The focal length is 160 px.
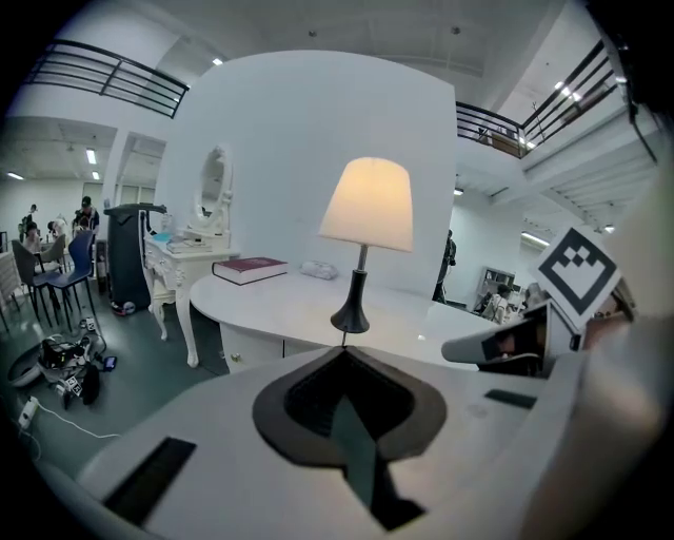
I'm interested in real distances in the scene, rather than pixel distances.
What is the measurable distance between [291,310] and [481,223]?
3997 millimetres

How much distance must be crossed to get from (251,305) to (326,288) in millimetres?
305

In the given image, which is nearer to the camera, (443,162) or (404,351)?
(404,351)

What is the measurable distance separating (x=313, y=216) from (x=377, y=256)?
15.78 inches

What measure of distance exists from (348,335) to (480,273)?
3909 mm

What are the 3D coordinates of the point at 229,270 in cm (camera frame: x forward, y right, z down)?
(48.7, -38.6, 0.6)

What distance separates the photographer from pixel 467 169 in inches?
72.35

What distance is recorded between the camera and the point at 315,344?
0.288 metres

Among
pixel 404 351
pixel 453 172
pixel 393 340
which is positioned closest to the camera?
pixel 404 351

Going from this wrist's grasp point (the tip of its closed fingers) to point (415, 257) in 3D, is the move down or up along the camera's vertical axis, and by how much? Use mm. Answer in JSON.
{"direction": "up", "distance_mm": 106}

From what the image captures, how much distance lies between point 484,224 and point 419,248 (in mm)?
3409

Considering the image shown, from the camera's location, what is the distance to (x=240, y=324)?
28.8 cm

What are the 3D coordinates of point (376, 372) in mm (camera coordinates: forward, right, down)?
(74, 19, 55)

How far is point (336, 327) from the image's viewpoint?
1.147 ft

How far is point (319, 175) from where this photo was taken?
0.783 m

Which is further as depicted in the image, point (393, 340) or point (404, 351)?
point (393, 340)

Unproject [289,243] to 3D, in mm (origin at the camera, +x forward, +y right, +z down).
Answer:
(891, -297, -149)

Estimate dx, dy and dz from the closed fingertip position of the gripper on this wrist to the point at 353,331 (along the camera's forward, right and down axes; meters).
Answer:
(0.230, 0.021, 0.087)

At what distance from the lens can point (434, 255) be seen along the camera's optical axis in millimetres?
704

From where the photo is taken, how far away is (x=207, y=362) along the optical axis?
0.835m

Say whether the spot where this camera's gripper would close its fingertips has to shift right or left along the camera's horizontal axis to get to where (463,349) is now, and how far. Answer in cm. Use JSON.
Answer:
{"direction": "right", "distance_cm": 12.1}

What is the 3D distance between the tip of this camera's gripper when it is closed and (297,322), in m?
0.269

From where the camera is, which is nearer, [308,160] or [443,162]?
[443,162]

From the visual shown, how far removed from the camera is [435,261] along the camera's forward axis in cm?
70.6

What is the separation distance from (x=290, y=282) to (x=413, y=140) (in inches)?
35.49

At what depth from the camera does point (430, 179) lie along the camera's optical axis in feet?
2.138

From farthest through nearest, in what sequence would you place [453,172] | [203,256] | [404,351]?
[203,256]
[453,172]
[404,351]
